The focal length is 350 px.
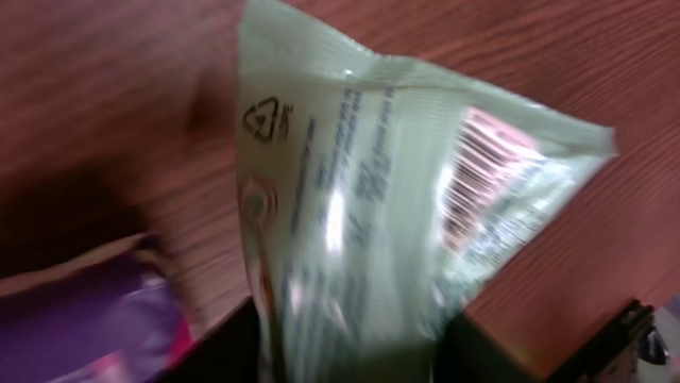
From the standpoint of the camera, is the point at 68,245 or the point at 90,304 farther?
the point at 68,245

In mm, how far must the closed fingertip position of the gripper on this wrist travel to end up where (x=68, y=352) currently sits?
98

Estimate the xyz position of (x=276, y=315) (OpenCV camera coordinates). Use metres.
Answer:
(-0.013, 0.025, 0.071)

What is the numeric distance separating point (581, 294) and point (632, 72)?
0.22 metres

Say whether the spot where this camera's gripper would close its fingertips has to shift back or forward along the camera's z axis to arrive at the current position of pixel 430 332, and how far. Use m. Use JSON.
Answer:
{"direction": "back", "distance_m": 0.021}

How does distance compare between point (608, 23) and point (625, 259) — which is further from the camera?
point (625, 259)

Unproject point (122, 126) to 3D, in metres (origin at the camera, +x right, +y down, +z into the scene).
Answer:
(-0.101, -0.031, 0.158)

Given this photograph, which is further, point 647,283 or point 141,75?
point 647,283

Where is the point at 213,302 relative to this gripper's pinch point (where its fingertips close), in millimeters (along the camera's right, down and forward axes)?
(-72, 29, 100)

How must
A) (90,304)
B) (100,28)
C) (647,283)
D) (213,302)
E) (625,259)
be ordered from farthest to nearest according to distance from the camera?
1. (647,283)
2. (625,259)
3. (213,302)
4. (100,28)
5. (90,304)

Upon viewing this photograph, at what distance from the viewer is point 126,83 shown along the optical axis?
15.5 centimetres

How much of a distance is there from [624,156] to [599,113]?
0.217 feet

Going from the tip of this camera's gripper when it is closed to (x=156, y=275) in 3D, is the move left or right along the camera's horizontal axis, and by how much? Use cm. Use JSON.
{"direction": "left", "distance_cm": 6.9}

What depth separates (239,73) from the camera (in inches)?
6.76

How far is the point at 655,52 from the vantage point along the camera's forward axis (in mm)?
311

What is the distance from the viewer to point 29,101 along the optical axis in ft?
0.47

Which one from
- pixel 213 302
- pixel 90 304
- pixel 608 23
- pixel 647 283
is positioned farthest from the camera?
pixel 647 283

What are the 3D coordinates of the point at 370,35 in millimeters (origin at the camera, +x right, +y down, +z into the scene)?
(17, -89, 196)

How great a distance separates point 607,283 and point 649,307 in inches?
4.41

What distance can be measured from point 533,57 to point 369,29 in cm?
13.8

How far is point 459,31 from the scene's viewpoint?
0.22m

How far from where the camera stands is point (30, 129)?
145 millimetres

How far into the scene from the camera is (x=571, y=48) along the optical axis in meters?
0.27

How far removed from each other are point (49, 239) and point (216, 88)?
0.10m

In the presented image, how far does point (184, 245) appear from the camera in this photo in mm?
182

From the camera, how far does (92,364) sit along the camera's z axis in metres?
0.12

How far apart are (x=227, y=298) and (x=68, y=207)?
0.298 ft
